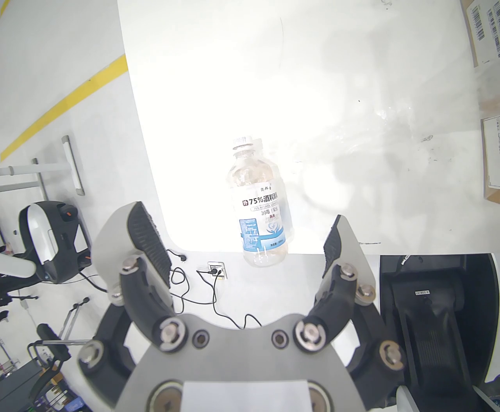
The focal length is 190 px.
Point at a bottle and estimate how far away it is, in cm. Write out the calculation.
Location: (250, 179)
Endpoints: (242, 137), (270, 265)
Apparent span = sqrt((270 - 242)^2 + (265 - 137)^2) = 131 px
True span: about 17.6 cm
Distance = focal length * true span / apparent span = 190 * 17.6 / 131 = 25.5 cm
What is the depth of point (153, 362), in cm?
5.3
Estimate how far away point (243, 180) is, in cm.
24.4
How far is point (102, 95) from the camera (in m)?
1.176
